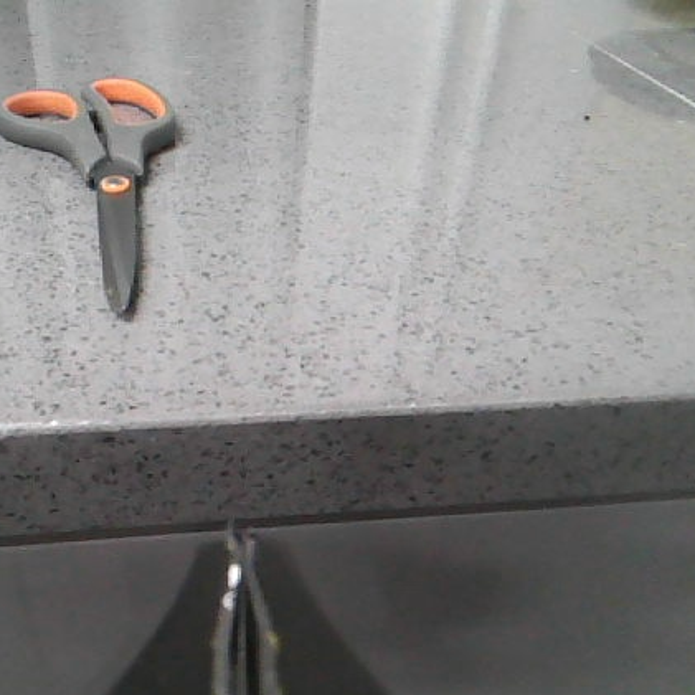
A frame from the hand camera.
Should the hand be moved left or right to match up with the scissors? Left.
